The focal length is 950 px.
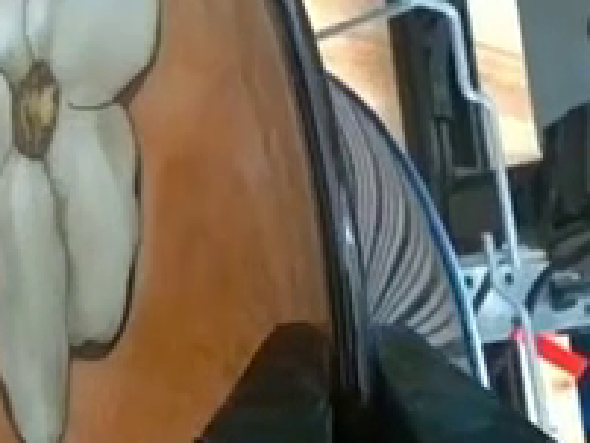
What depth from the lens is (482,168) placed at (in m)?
0.660

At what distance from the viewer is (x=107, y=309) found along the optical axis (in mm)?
140

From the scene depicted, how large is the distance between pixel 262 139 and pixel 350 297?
0.023 meters

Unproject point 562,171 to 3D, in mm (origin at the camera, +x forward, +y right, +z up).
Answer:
(579, 161, 30)

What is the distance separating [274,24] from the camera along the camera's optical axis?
0.100 m

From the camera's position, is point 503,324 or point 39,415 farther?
point 503,324

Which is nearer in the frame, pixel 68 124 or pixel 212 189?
pixel 212 189

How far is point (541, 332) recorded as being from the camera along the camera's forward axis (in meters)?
0.627

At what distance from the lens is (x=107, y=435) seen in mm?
141

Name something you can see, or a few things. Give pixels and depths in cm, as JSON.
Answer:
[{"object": "white flower", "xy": [51, 151], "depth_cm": 15.3}]

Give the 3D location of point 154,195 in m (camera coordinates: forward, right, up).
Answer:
(0.131, -0.019, 0.004)

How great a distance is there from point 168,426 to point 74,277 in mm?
31

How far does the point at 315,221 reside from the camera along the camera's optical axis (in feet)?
0.312

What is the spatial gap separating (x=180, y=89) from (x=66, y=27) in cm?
3.3

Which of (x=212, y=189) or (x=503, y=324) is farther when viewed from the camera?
(x=503, y=324)

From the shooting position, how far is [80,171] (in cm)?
14.6

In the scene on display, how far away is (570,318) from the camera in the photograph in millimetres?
636

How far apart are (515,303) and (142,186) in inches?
18.94
